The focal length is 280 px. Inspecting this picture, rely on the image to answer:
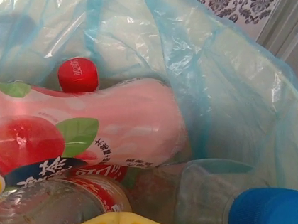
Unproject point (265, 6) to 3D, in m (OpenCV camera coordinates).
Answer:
(0.161, -0.146, 0.409)

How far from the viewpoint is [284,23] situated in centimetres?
41.3

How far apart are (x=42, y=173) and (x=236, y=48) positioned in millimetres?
123

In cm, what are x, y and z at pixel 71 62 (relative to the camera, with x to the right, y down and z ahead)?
(-5.6, -3.6, 19.8)

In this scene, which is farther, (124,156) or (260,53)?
(124,156)

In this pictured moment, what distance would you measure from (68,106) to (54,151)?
26mm

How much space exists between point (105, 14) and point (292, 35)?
0.324m

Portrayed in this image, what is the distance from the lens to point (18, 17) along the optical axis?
188 millimetres

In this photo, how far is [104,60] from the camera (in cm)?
21.6

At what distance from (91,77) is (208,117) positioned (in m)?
0.085

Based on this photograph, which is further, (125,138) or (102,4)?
(102,4)

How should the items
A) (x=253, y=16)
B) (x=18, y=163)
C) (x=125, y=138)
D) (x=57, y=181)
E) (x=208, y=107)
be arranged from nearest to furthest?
(x=18, y=163) → (x=57, y=181) → (x=125, y=138) → (x=208, y=107) → (x=253, y=16)

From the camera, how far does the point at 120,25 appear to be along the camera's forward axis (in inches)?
7.87

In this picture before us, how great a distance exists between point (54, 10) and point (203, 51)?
106mm

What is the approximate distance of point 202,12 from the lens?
6.65 inches

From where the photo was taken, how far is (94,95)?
0.169 meters

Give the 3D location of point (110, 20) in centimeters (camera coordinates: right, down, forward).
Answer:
(-2.8, -6.5, 19.9)

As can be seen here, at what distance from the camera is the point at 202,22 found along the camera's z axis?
0.171 m

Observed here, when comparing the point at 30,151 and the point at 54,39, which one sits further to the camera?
the point at 54,39

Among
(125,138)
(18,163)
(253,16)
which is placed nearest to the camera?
(18,163)

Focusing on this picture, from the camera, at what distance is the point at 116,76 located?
0.728ft

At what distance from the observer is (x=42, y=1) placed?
187 millimetres

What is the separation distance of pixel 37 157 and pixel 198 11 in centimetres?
12.3
